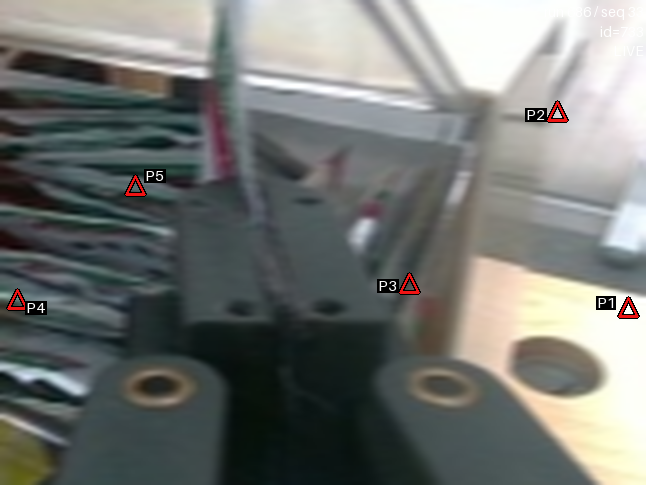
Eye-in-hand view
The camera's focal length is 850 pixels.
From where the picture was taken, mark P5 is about 21.6 cm away.
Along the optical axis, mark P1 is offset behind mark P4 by 34.9 cm.
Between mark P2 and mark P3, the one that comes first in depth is mark P3.
